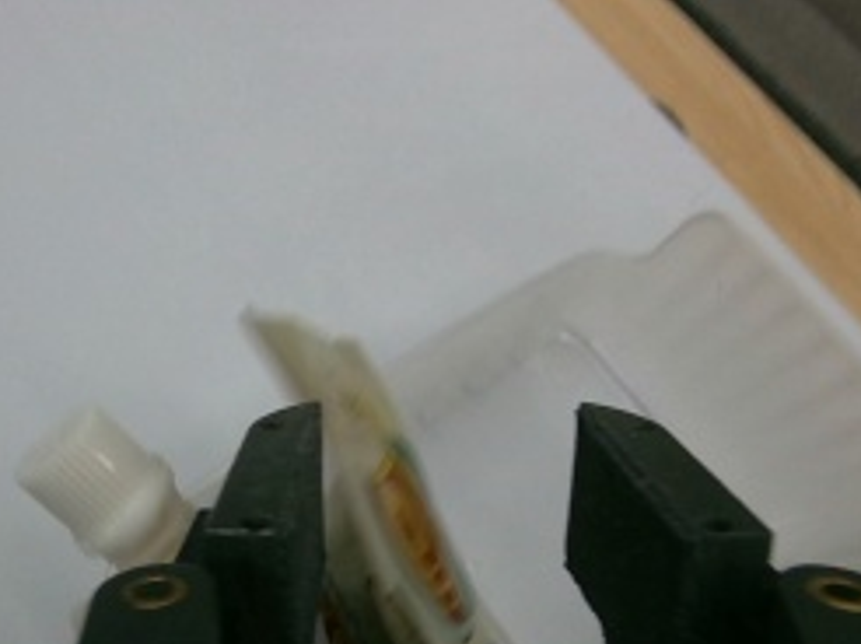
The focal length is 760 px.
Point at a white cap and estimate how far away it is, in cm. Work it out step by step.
Position in the image: (92, 477)
Endpoints: (71, 531), (149, 456)
Size in pixels = sqrt((149 - 71)**2 + (531 - 456)**2) = 108 px
Actual size ~ 1.6 cm
Depth = focal length * actual size / size in pixels = 760 * 1.6 / 108 = 11.3 cm
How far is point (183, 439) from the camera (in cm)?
28.8
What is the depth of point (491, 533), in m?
0.292
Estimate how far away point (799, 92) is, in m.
1.285
